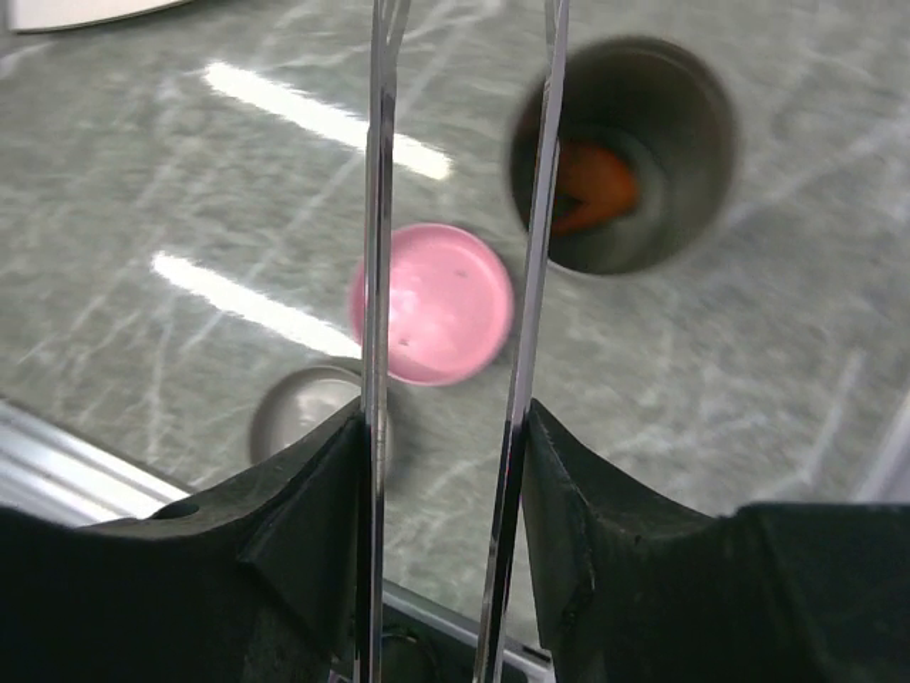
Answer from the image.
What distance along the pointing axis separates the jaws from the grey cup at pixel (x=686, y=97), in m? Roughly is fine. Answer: ~0.17 meters
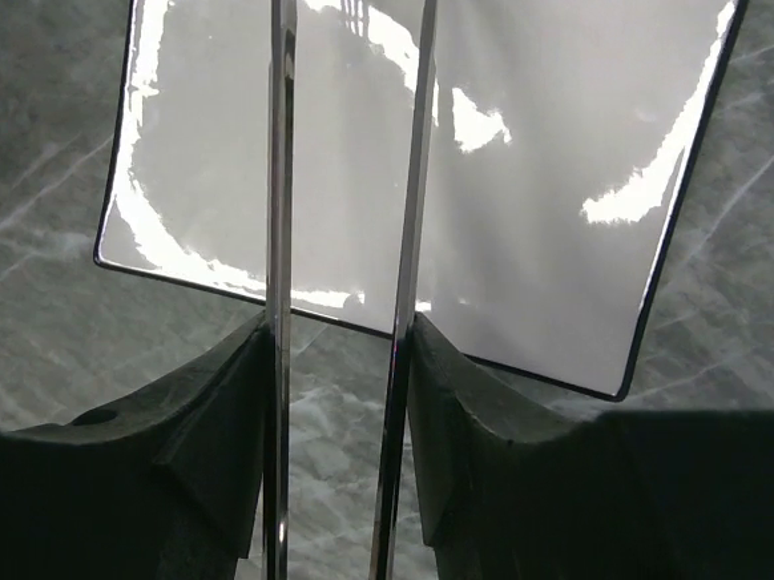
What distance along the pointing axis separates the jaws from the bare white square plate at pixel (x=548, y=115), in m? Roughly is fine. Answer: ~0.08 meters
